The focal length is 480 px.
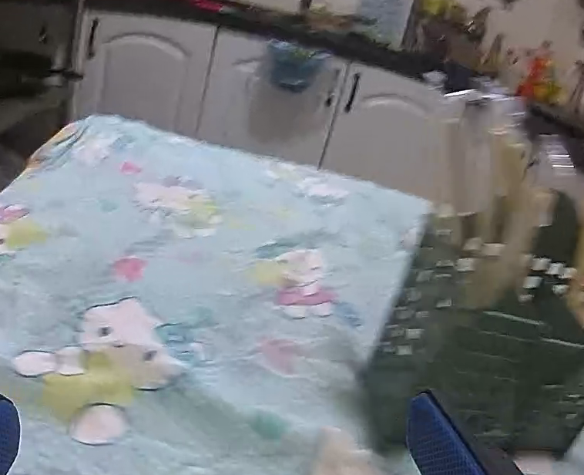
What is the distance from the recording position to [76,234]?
35.7 cm

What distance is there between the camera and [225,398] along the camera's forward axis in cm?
25.0

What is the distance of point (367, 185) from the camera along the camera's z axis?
2.197 ft

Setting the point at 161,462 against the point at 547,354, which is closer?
the point at 161,462

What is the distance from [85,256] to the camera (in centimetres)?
33.5

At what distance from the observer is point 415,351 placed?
0.250 metres

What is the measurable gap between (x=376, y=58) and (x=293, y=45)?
25.8 centimetres

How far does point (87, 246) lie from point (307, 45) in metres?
1.161

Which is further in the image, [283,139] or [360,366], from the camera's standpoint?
[283,139]

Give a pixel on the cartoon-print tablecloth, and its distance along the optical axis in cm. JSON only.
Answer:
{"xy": [129, 282], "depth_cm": 32.5}

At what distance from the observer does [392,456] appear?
254 mm

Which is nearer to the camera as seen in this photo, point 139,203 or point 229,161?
point 139,203

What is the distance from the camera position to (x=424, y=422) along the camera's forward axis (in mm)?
104

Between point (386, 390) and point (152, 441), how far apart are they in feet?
0.453

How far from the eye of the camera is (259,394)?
269 millimetres

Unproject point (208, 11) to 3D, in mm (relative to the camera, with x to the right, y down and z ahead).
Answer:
(-220, -666, 1274)

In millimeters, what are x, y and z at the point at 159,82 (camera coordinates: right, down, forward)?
(-389, -479, 1357)

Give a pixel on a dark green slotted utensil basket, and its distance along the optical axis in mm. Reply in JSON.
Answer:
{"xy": [500, 342], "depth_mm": 230}

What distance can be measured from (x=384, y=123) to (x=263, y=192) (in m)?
1.011
